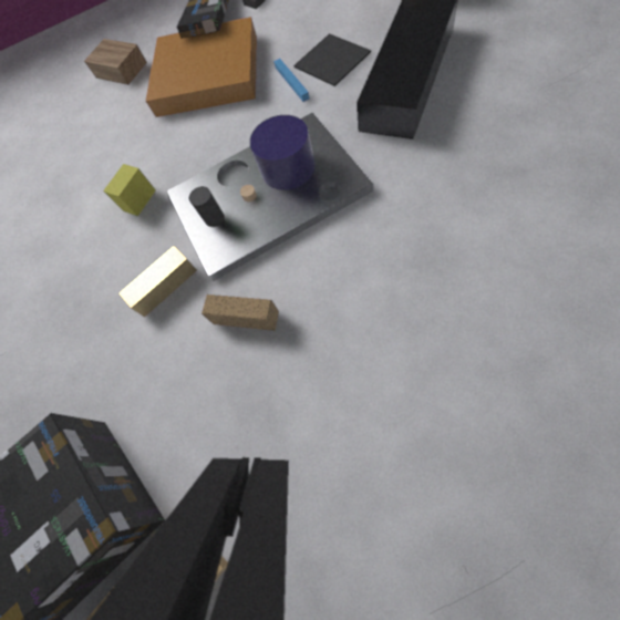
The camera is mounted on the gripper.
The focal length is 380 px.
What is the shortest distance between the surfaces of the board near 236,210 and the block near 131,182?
approx. 22 mm
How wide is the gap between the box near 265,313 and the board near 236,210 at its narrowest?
approx. 24 mm
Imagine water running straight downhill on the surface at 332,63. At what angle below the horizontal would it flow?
approx. 0 degrees
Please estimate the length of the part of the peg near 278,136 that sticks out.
approx. 36 mm
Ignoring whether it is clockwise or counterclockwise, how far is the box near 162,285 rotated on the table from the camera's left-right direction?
approx. 44 degrees
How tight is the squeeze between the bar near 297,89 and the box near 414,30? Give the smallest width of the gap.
approx. 63 mm
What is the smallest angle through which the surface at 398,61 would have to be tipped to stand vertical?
approx. 90 degrees
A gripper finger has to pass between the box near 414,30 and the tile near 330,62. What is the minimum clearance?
approx. 22 mm
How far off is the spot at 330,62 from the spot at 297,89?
approx. 53 mm
